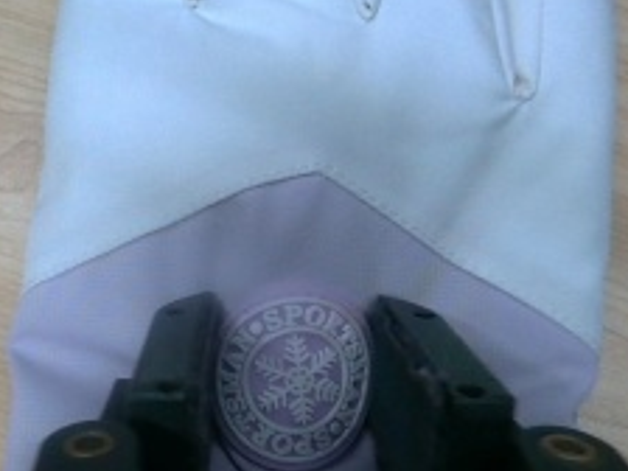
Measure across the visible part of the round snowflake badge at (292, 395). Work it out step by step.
Actual size ≈ 2.6 cm
Endpoints: (292, 298), (292, 469)
Size in pixels = 469 - 298 = 171 px
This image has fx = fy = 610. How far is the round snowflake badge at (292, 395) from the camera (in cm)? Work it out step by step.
Distance from the camera = focal length × actual size / size in pixels = 610 × 2.6 / 171 = 9.3 cm
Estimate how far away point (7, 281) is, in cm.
13.1
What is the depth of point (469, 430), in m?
0.070
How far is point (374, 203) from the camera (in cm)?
9.7
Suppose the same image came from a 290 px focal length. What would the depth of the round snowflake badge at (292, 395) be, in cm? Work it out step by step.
Distance from the camera = focal length × actual size / size in pixels = 290 × 2.6 / 171 = 4.4 cm
